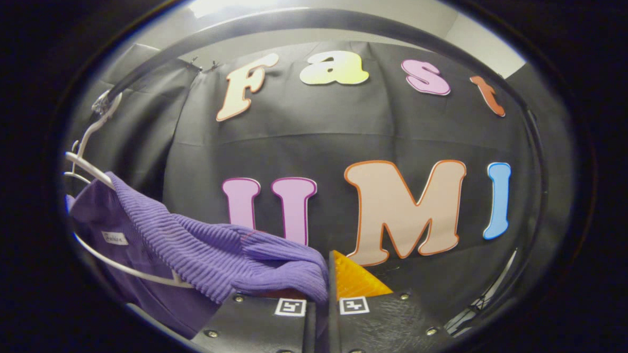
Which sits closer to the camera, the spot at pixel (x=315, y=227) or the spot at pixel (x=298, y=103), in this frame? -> the spot at pixel (x=315, y=227)
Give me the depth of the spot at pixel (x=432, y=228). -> 35.0 cm
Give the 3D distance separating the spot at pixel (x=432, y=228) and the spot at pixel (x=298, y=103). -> 56.8 cm
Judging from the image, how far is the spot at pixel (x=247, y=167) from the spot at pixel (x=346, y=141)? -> 29.8 cm
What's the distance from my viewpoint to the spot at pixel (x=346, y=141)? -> 42.3 cm
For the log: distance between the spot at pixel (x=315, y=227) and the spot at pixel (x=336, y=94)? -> 45.0 cm
